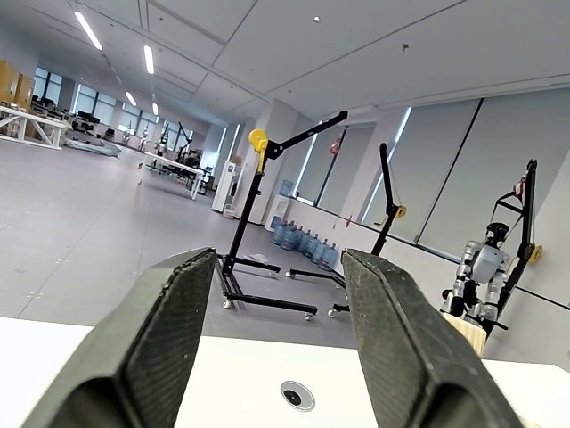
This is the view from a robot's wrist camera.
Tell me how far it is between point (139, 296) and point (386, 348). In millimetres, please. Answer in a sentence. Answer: The Euclidean distance from point (139, 296) to point (386, 348) measures 60 mm.
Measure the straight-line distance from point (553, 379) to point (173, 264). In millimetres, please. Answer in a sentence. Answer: Measured point to point, point (553, 379) and point (173, 264) are 1334 mm apart.
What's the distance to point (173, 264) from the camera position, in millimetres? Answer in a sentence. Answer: Point (173, 264) lies at roughly 76 mm from the camera.
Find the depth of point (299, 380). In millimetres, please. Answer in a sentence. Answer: In this image, the depth of point (299, 380) is roughly 459 mm.
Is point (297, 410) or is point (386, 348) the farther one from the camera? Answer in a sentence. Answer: Seen from the camera, of point (297, 410) and point (386, 348) the further one is point (297, 410).
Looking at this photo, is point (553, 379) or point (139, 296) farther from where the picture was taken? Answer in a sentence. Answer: Out of point (553, 379) and point (139, 296), the one further from the camera is point (553, 379).
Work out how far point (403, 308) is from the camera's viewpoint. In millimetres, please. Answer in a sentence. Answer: Looking through the camera, point (403, 308) is about 63 mm away.
